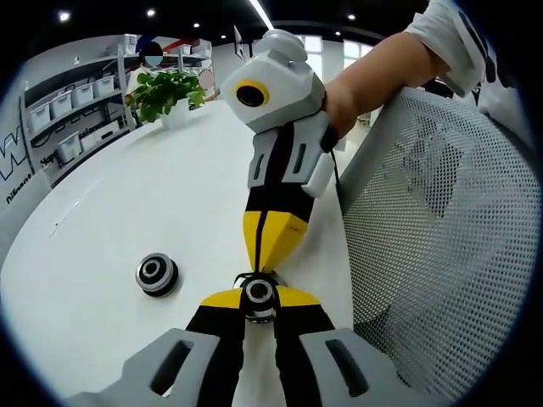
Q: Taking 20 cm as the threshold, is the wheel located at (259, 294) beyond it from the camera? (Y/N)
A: N
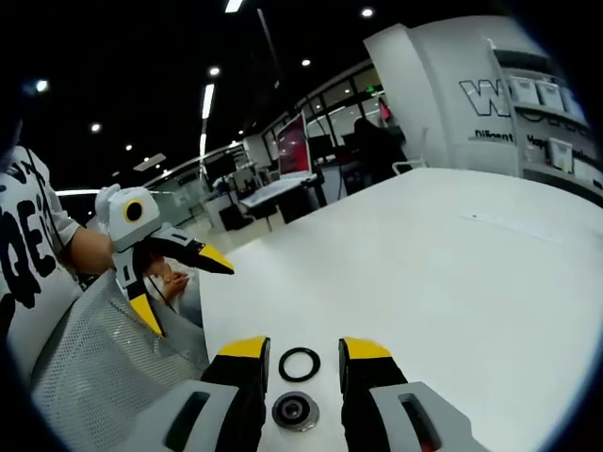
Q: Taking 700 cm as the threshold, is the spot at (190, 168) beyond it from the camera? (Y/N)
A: N
